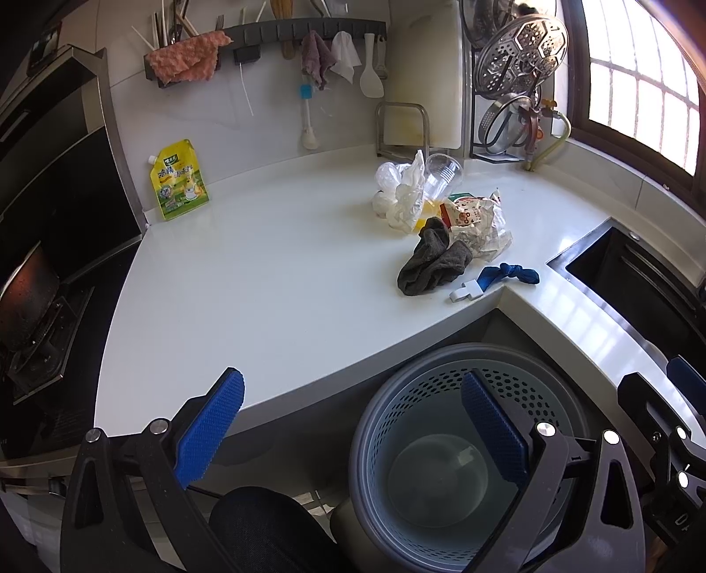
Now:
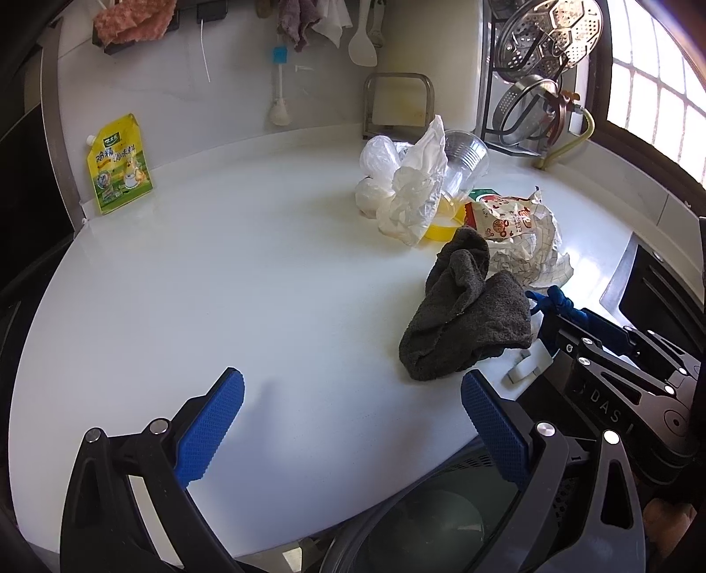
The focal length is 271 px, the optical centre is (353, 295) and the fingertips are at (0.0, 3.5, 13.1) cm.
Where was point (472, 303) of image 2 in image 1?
[436, 255]
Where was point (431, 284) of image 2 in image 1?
[416, 250]
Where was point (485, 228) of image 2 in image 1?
[454, 219]
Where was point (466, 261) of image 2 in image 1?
[430, 234]
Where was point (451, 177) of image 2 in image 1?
[434, 188]
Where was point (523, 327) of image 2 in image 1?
[458, 262]
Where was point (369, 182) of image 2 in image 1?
[381, 195]
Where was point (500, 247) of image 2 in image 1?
[462, 229]
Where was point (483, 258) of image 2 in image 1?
[443, 233]
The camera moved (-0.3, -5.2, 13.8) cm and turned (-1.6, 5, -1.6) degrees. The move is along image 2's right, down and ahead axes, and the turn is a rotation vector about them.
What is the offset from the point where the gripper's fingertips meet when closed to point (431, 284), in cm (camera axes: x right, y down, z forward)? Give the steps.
In image 1: (416, 250)
Lens distortion: small
Without the rotation = (416, 250) rotated by (1.6, -5, 1.6) degrees = (393, 244)
Disparity in y = 244 − 284 = -40 px
Pixels from centre = 244 − 295 = -51 px
Depth = (focal length × move down − pixels from centre × move ahead) ÷ disparity = (271 × (-5.2) − (-51) × 13.8) ÷ (-40) = (-1409.2 − (-703.8)) ÷ (-40) = -705.4 ÷ (-40) = 17.6 cm
Right of the camera = (x − centre x) × depth ÷ focal length = (431 − 353) × 17.6 ÷ 271 = 5.1 cm
Down from the camera = (y − centre y) × depth ÷ focal length = (284 − 295) × 17.6 ÷ 271 = -0.7 cm
Offset = (right, down, depth) − fingertips = (5.1, -0.7, 17.6) − (0.0, 3.5, 13.1) = (5.1, -4.2, 4.5) cm
Would closing now pinch that exact spot? no
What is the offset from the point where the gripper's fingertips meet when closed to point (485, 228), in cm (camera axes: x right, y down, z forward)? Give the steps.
In image 1: (454, 219)
Lens distortion: large, but it mostly cancels out here
Without the rotation = (454, 219) rotated by (1.6, -5, 1.6) degrees = (431, 216)
Disparity in x = 431 − 485 = -54 px
Pixels from centre = 431 − 353 = 78 px
Depth = (focal length × move right − pixels from centre × move ahead) ÷ disparity = (271 × (-0.3) − 78 × 13.8) ÷ (-54) = (-81.3 − 1076.4) ÷ (-54) = -1157.7 ÷ (-54) = 21.4 cm
Right of the camera ≈ 11.6 cm
Down from the camera ≈ -5.9 cm
Offset = (right, down, depth) − fingertips = (11.6, -5.9, 21.4) − (0.0, 3.5, 13.1) = (11.6, -9.4, 8.3) cm
Would closing now pinch that exact spot? no
